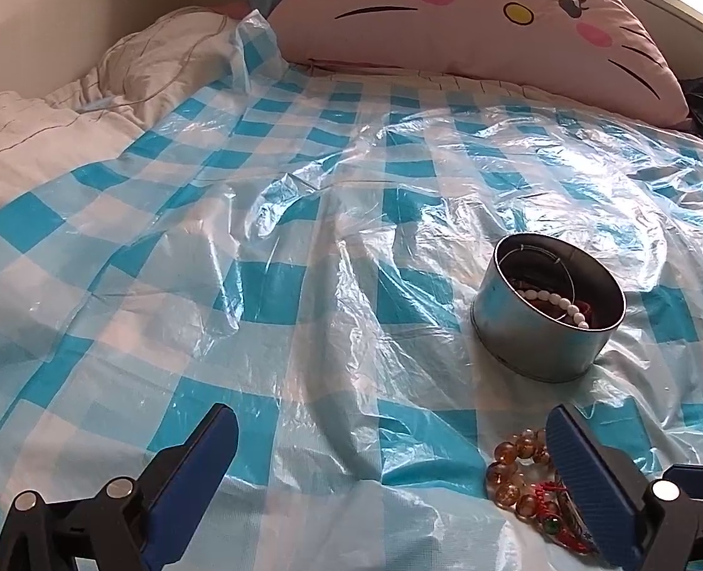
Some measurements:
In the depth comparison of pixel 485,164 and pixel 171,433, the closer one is pixel 171,433.
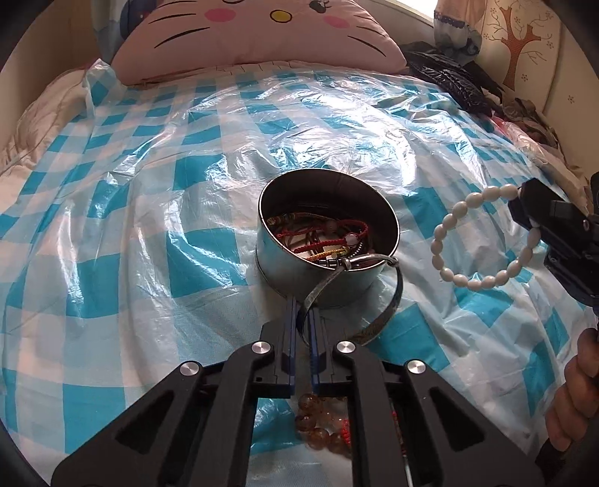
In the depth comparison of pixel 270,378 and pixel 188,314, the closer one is pixel 270,378.
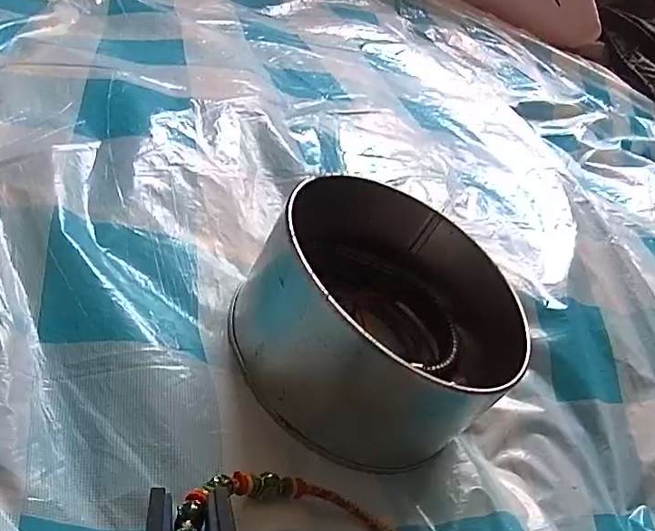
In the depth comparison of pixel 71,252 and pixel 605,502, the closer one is pixel 71,252.
